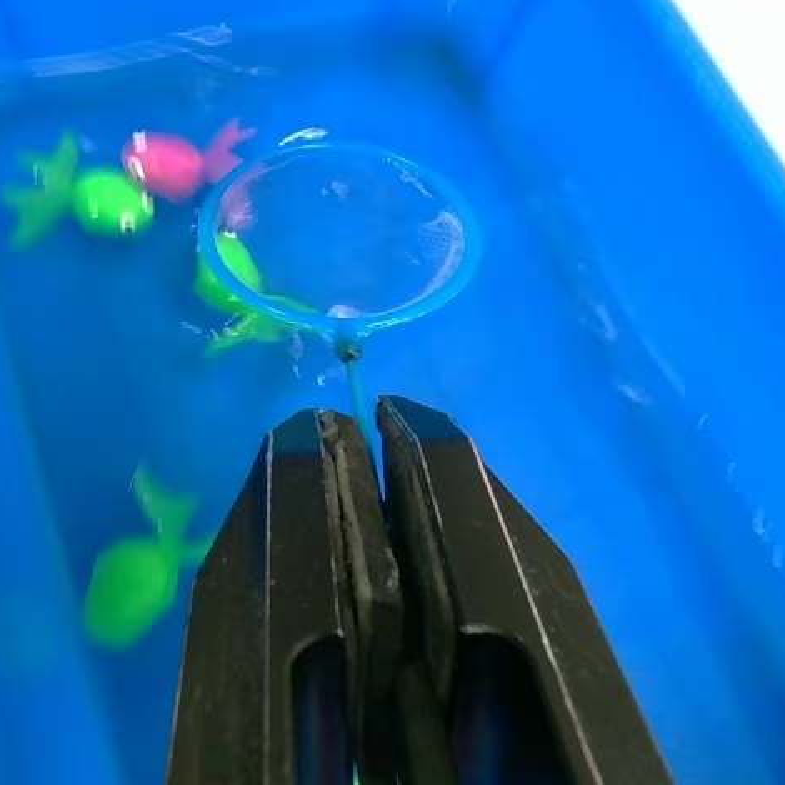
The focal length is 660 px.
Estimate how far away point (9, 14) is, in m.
0.174
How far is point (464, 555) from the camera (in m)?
0.061
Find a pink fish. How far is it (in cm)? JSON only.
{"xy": [172, 162], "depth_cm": 18.5}
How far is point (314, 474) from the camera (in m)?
0.072
